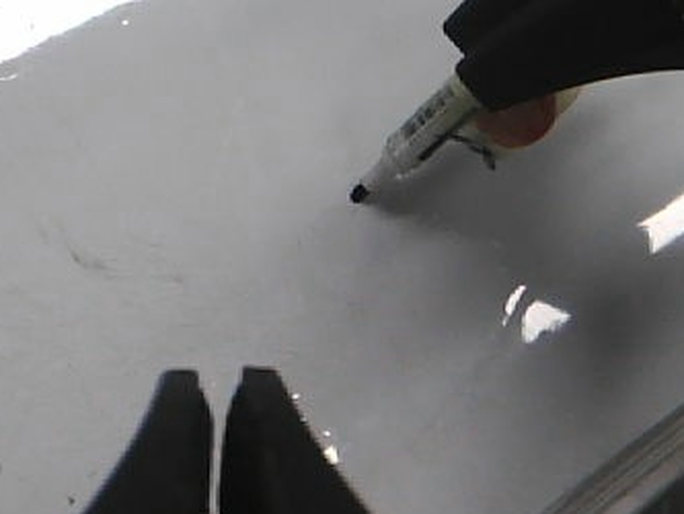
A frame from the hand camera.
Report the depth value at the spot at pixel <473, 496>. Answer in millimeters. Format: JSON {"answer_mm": 351}
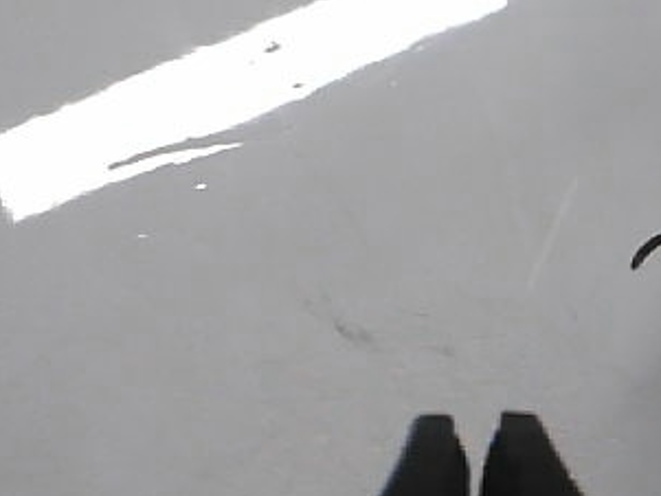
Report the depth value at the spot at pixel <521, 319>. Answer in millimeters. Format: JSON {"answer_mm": 337}
